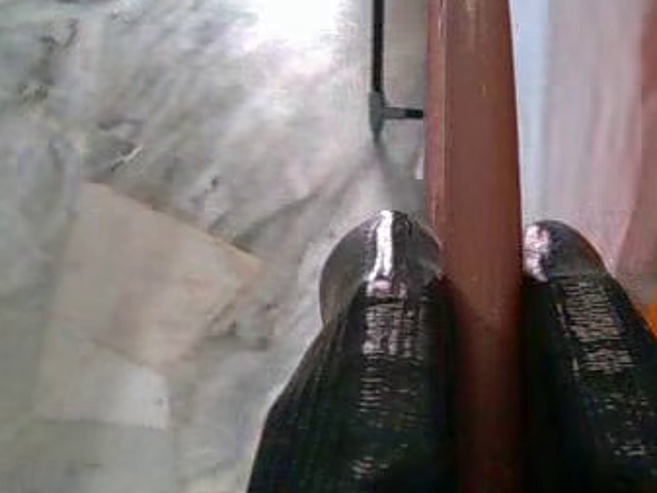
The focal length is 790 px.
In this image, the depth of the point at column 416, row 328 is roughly 70 millimeters.
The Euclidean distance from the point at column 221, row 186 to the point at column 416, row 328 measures 1010 millimeters.
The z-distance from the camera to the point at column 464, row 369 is 75 millimeters.
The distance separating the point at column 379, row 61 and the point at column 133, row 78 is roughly 411 millimeters.
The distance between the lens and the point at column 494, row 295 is 79 millimeters.
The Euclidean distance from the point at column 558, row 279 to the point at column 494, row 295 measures 7 millimeters.
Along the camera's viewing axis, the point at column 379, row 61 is 1046 millimeters out.
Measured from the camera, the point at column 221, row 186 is 1065 millimeters away.
